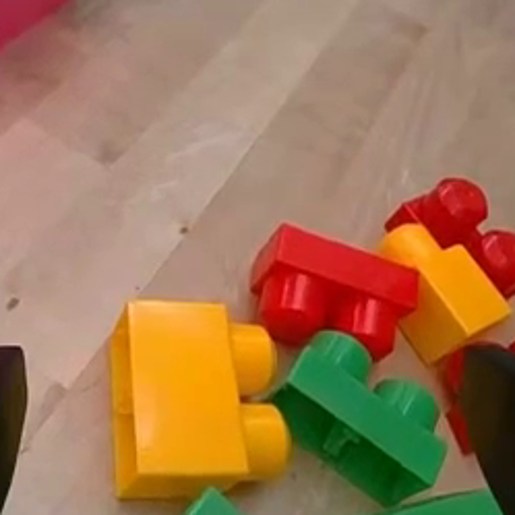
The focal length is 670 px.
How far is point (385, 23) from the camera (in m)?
0.437
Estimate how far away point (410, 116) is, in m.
0.394
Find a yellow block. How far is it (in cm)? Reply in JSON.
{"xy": [180, 396], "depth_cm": 23.1}
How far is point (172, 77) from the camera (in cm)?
35.7
